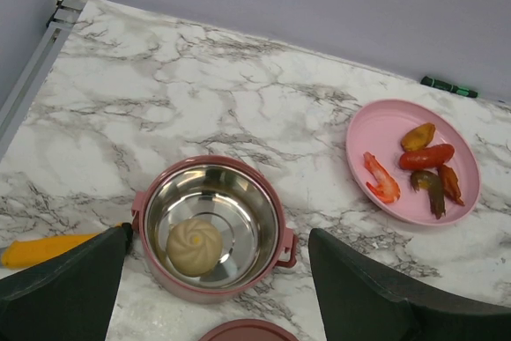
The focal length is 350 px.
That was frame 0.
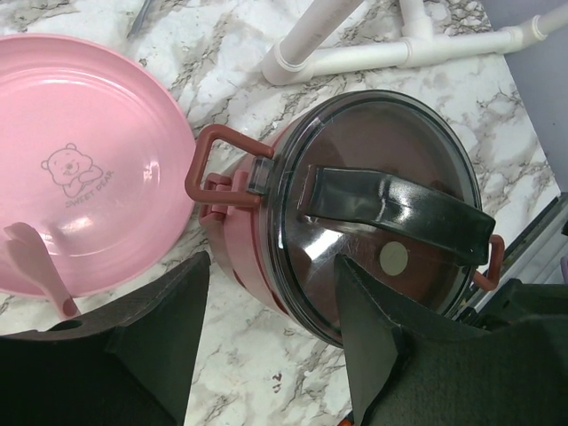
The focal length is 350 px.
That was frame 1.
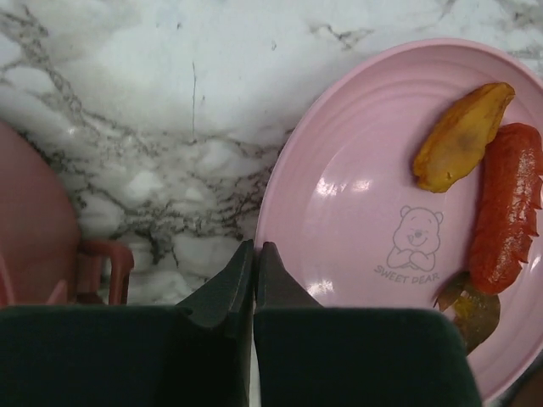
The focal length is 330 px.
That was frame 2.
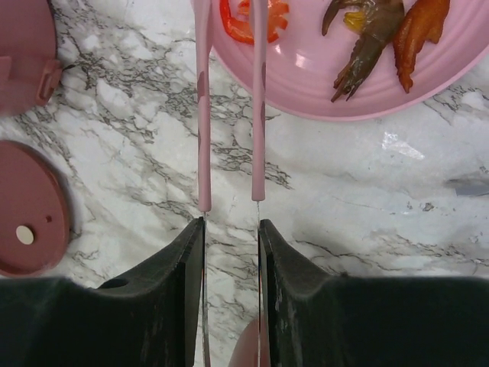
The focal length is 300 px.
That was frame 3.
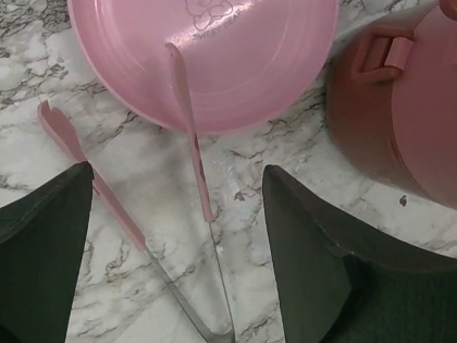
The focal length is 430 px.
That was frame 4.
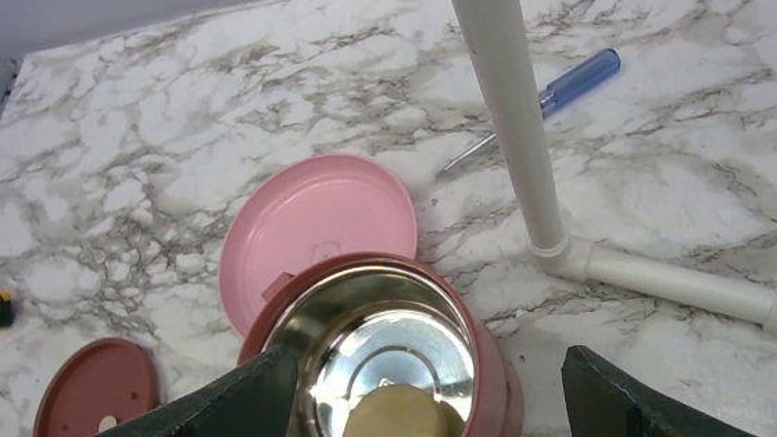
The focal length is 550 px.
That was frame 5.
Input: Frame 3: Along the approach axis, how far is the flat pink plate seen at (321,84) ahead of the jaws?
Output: 0.109 metres.
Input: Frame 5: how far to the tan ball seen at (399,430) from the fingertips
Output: 0.158 metres.
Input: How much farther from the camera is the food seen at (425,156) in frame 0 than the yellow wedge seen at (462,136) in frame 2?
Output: 0.307 metres.
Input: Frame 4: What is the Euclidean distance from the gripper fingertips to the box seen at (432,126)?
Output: 0.153 metres.
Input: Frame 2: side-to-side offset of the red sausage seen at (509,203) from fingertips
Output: 0.132 metres right.
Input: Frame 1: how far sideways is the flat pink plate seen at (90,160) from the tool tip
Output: 0.158 metres left.
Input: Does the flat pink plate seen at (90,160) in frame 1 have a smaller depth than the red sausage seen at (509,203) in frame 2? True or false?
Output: False.
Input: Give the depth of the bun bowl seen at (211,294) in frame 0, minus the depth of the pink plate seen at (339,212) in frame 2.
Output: 0.142 metres.
